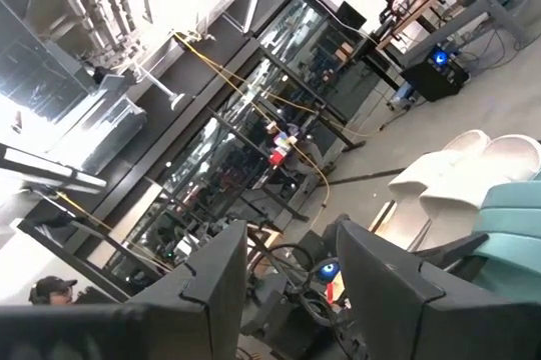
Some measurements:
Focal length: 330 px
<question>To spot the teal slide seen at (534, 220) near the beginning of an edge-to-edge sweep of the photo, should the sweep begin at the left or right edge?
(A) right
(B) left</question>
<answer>A</answer>
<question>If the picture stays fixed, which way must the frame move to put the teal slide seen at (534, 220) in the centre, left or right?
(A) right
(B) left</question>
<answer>A</answer>
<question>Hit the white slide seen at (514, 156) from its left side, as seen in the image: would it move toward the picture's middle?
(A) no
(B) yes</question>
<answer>A</answer>
